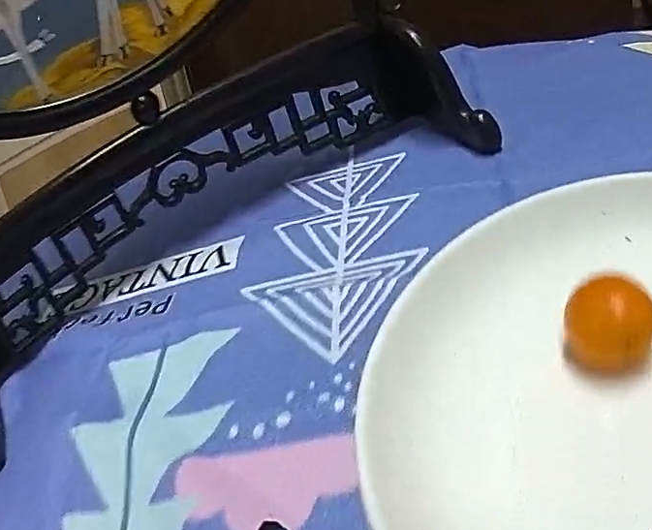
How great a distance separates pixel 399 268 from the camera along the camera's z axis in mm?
311

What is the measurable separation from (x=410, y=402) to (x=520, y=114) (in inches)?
11.21

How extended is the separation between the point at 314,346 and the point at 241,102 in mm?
179

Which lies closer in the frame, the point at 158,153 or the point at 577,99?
the point at 158,153

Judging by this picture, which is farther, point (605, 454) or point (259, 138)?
point (259, 138)

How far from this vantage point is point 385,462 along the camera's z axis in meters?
0.181

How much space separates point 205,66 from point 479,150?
86.8cm

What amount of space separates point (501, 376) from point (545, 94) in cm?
29.2

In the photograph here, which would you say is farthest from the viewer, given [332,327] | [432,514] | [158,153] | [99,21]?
[158,153]

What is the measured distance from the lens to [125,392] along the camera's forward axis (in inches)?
12.07

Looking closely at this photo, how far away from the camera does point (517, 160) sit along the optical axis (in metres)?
0.366

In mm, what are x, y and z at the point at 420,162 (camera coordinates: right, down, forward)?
(62, -70, 399)

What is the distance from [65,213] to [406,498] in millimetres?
283

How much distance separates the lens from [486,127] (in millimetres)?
376

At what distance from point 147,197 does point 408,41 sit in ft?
0.644

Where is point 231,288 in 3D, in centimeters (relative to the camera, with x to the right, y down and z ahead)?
(-5.6, 1.2, 34.9)

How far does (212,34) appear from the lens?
0.348m

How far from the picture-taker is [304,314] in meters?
0.305

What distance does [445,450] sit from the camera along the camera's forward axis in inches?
7.73

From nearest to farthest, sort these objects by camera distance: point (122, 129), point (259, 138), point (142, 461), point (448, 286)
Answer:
point (448, 286)
point (142, 461)
point (259, 138)
point (122, 129)

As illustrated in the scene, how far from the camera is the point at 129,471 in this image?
0.857ft

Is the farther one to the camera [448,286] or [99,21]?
[99,21]

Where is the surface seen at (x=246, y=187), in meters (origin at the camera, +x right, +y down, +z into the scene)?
(-0.057, -0.056, 0.421)
